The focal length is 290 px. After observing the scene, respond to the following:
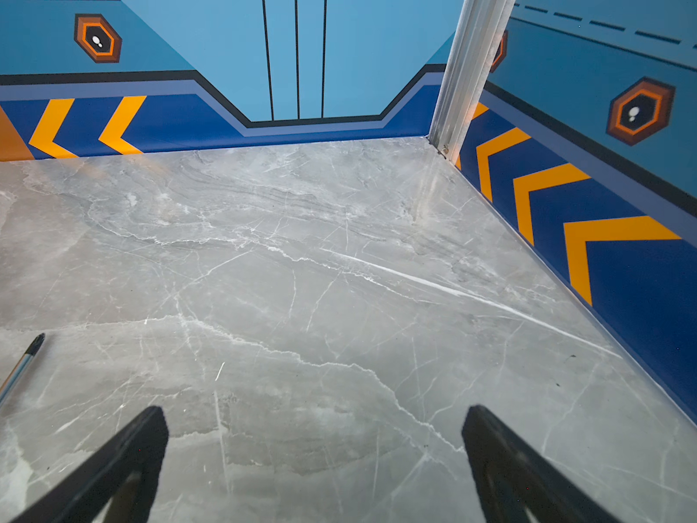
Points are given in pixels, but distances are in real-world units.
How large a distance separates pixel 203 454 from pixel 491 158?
444 millimetres

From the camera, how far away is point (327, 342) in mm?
209

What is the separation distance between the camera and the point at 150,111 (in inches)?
14.05

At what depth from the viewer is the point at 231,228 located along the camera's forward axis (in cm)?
27.6

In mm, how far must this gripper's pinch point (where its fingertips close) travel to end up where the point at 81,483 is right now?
60

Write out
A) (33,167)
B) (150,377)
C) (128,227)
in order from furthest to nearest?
1. (33,167)
2. (128,227)
3. (150,377)

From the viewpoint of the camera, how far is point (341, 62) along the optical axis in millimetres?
386

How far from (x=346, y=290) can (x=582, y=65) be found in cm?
30.1

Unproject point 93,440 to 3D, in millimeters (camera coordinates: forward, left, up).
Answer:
(153, 142, -94)

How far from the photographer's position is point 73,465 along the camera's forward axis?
0.475ft

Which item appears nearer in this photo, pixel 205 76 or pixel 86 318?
pixel 86 318

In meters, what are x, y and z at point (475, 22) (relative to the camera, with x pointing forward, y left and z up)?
(0.380, -0.159, 0.283)

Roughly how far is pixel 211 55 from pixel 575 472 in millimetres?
480

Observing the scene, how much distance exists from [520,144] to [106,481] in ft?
1.45

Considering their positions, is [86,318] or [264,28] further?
[264,28]

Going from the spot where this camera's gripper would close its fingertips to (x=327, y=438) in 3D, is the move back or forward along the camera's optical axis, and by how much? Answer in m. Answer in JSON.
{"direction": "forward", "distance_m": 0.076}

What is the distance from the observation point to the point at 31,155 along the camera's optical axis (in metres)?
0.35

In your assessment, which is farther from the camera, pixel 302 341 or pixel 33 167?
pixel 33 167

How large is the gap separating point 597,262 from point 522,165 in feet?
0.43

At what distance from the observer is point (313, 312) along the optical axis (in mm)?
225

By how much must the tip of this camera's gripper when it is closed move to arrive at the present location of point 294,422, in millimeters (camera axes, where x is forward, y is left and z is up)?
(79, 23, -41)

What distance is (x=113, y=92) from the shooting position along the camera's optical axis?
1.089 ft

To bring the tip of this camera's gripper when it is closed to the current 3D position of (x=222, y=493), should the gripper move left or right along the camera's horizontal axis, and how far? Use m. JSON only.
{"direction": "left", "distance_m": 0.055}

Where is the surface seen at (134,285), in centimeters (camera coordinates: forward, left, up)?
(22.1, 17.3, -1.8)

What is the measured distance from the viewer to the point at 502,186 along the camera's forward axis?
0.41 meters

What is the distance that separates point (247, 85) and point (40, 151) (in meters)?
0.29

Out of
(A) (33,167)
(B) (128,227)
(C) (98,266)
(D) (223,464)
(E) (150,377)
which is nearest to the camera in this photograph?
(D) (223,464)
